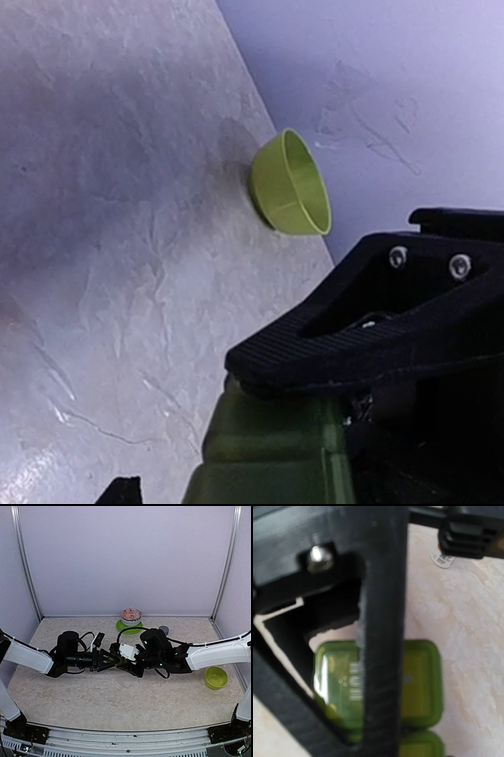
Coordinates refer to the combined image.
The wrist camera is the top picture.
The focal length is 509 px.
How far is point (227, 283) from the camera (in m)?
0.399
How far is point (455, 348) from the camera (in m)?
0.098
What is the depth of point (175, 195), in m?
0.368
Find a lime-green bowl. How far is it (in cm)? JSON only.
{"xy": [290, 184], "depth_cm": 45.7}
